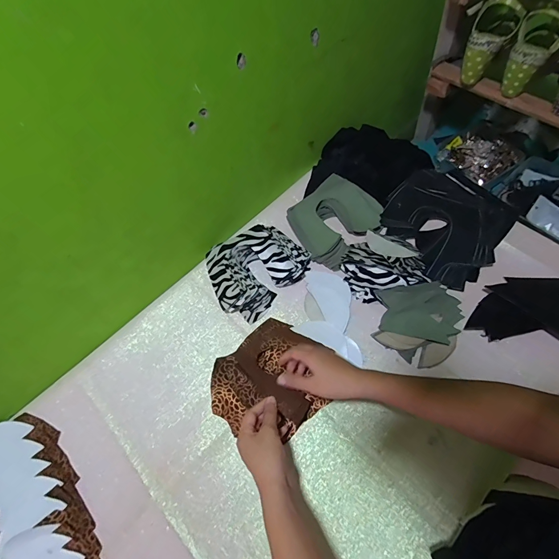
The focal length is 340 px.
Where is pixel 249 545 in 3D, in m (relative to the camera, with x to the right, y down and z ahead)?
(-0.040, 0.362, 0.482)

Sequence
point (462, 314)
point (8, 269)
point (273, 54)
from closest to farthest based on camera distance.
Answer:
point (8, 269)
point (273, 54)
point (462, 314)

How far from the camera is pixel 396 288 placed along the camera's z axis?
1.889 feet

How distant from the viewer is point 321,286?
631mm

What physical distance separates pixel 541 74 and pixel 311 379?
812 mm

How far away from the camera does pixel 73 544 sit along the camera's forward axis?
50.8 cm

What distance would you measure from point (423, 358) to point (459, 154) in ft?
1.817

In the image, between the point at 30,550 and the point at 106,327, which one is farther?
the point at 106,327

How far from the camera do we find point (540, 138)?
0.881m

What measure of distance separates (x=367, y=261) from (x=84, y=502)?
582 mm

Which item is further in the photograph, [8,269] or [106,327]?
[106,327]

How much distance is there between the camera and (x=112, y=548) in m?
0.505

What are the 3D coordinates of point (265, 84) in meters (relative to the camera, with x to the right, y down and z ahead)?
(-0.023, -0.310, 0.526)

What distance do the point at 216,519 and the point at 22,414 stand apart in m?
0.375

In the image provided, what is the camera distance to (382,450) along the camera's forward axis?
512mm

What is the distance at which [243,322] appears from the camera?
24.68 inches

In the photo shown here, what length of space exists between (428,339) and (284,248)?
0.294 meters

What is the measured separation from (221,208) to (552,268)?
0.618 meters

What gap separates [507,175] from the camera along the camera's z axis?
0.781 metres

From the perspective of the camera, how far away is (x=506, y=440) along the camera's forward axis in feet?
1.156

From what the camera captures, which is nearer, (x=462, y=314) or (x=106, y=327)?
(x=462, y=314)

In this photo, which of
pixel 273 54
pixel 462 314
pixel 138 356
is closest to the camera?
pixel 273 54

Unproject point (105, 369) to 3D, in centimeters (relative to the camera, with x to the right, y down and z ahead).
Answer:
(-30.7, 15.8, 62.5)
